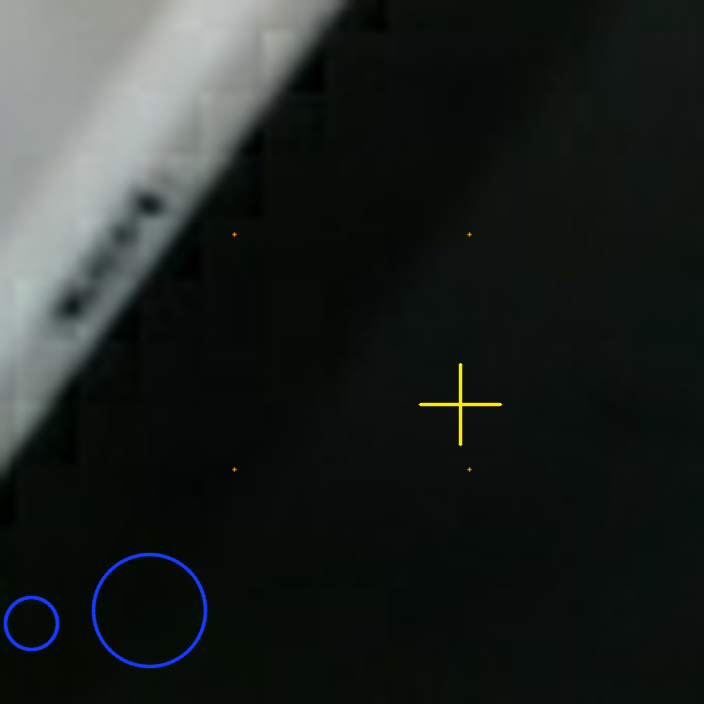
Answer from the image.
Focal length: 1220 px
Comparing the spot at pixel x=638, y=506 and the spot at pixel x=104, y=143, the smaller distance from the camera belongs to the spot at pixel x=104, y=143.
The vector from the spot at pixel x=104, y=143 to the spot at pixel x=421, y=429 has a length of 0.056 meters.
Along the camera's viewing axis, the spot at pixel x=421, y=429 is 0.197 meters out.
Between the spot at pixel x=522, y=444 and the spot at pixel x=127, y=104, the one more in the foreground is the spot at pixel x=127, y=104.
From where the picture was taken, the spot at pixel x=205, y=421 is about 0.198 meters away.
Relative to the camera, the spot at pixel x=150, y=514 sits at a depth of 0.199 meters.
